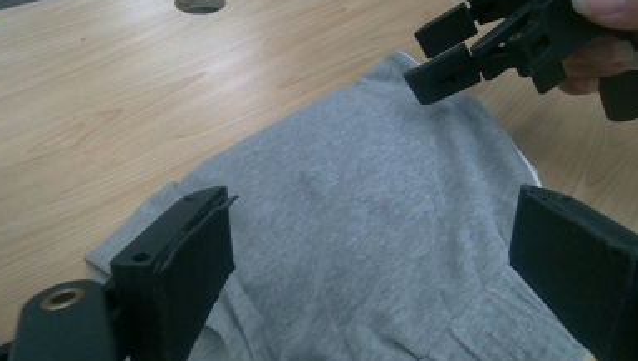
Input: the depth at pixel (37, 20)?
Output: 13.0 in
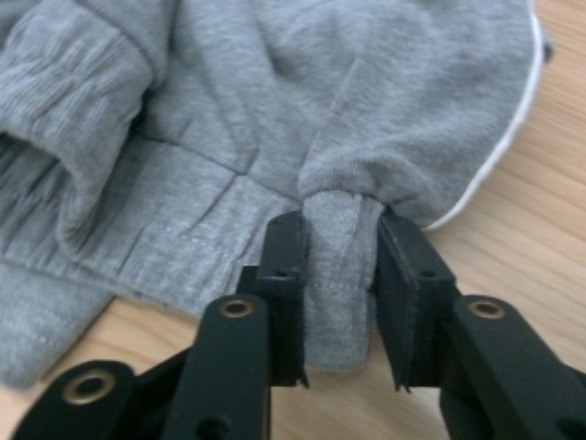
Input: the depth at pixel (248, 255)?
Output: 3.9 in
